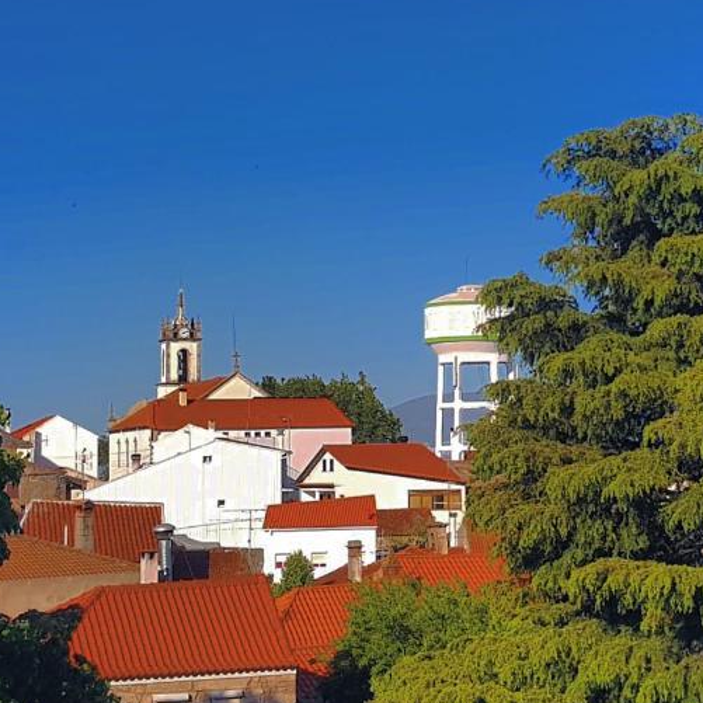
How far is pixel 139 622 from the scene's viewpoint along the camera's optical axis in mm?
22508

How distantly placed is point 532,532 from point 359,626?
8.33 metres

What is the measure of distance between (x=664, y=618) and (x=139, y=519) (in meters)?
29.4

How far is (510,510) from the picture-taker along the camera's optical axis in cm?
1648

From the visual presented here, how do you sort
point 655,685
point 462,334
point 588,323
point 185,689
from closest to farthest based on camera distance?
1. point 655,685
2. point 588,323
3. point 185,689
4. point 462,334

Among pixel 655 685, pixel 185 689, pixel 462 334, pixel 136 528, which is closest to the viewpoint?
pixel 655 685

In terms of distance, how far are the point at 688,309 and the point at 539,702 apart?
5.04m

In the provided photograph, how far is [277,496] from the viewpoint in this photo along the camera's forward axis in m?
57.5

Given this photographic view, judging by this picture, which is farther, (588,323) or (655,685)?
(588,323)

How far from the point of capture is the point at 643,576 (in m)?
14.8

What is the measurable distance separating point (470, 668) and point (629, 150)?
6787mm

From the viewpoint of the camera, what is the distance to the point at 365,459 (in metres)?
62.7

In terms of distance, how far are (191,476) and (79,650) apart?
3554 cm

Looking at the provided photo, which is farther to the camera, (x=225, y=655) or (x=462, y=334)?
(x=462, y=334)

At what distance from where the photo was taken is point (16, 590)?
29414mm

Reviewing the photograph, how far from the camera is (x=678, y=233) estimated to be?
16.5 m

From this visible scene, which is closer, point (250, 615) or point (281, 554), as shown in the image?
point (250, 615)

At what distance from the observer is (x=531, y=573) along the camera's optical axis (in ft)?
56.4

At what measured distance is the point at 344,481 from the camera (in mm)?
61687

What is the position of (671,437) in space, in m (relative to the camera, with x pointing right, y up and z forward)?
(3.48, -0.93, 14.93)

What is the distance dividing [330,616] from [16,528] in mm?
15280

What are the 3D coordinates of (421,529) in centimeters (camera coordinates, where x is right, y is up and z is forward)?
(235, -597, 4611)

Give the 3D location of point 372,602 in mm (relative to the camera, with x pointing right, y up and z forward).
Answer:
(364, -4354, 23883)
